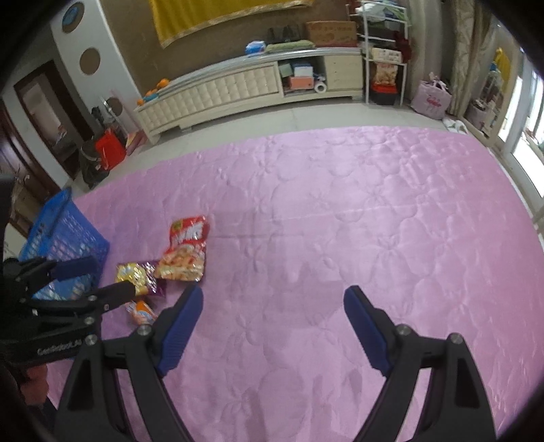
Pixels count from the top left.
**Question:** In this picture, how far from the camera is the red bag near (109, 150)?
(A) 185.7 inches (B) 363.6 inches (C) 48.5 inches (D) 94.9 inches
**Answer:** (C) 48.5 inches

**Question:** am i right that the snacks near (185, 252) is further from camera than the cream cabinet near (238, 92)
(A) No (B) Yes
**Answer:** (A) No

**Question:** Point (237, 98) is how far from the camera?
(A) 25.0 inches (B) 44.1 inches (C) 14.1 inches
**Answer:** (B) 44.1 inches

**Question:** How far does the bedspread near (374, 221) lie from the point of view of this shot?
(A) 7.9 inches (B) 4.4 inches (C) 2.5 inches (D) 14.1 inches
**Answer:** (A) 7.9 inches

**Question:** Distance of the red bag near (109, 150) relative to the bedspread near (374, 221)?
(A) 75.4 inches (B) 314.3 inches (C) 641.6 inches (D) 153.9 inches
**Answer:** (A) 75.4 inches

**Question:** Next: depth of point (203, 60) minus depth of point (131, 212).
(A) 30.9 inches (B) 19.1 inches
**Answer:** (A) 30.9 inches

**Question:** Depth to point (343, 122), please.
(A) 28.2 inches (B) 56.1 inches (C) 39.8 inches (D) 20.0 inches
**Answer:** (C) 39.8 inches

